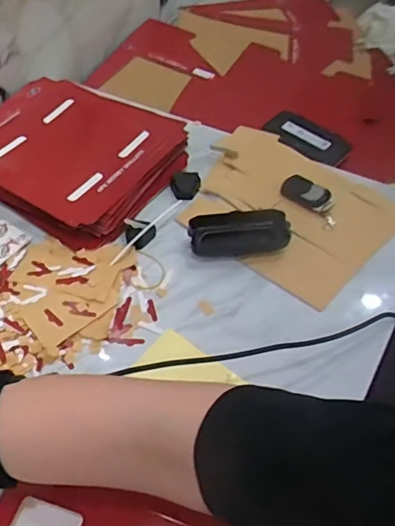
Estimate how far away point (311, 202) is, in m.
0.629
